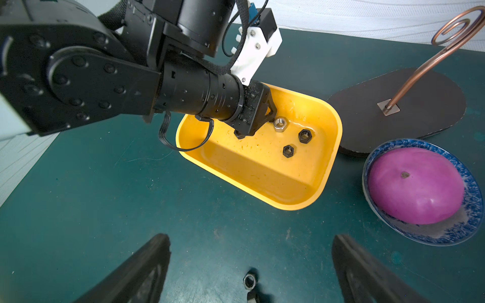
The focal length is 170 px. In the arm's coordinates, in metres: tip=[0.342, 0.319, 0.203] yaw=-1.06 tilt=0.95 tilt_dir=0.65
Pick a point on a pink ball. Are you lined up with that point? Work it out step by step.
Pink ball: pixel (416, 185)
Going straight down, the gripper lands at: (269, 243)
Offset right in the image ≈ 0.167 m
Offset up in the image ≈ 0.055 m
Image right, in the arm's axes = (cos(yaw), sin(yaw)) = (cos(-1.06), sin(-1.06)) = (0.489, -0.872)
Image up, in the arm's axes = (-sin(yaw), cos(yaw)) = (0.872, 0.489)
Move = offset right * image right + offset up * image up = 0.167 * (0.489, -0.872) + 0.055 * (0.872, 0.489) = (0.130, -0.119) m
New position = tip + move = (0.342, 0.319) + (0.130, -0.119) = (0.472, 0.200) m
Distance to move = sqrt(0.130^2 + (-0.119)^2) = 0.176 m
Lined up (within 0.02 m)? 0.176 >= 0.02, so no
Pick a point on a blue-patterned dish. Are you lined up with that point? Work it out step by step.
Blue-patterned dish: pixel (443, 238)
Going straight down, the gripper lands at: (269, 243)
Offset right in the image ≈ 0.192 m
Offset up in the image ≈ 0.007 m
Image right, in the arm's axes = (cos(yaw), sin(yaw)) = (cos(-1.06), sin(-1.06)) = (0.489, -0.872)
Image up, in the arm's axes = (-sin(yaw), cos(yaw)) = (0.872, 0.489)
Move = offset right * image right + offset up * image up = 0.192 * (0.489, -0.872) + 0.007 * (0.872, 0.489) = (0.100, -0.164) m
New position = tip + move = (0.342, 0.319) + (0.100, -0.164) = (0.442, 0.155) m
Distance to move = sqrt(0.100^2 + (-0.164)^2) = 0.192 m
Lined up (within 0.02 m)? 0.192 >= 0.02, so no
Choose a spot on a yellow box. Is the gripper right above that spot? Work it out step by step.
Yellow box: pixel (285, 181)
Going straight down, the gripper lands at: (269, 243)
Offset right in the image ≈ 0.032 m
Offset up in the image ≈ 0.088 m
Image right, in the arm's axes = (cos(yaw), sin(yaw)) = (cos(-1.06), sin(-1.06)) = (0.489, -0.872)
Image up, in the arm's axes = (-sin(yaw), cos(yaw)) = (0.872, 0.489)
Move = offset right * image right + offset up * image up = 0.032 * (0.489, -0.872) + 0.088 * (0.872, 0.489) = (0.092, 0.015) m
New position = tip + move = (0.342, 0.319) + (0.092, 0.015) = (0.434, 0.334) m
Distance to move = sqrt(0.092^2 + 0.015^2) = 0.093 m
Lined up (within 0.02 m)? 0.093 >= 0.02, so no
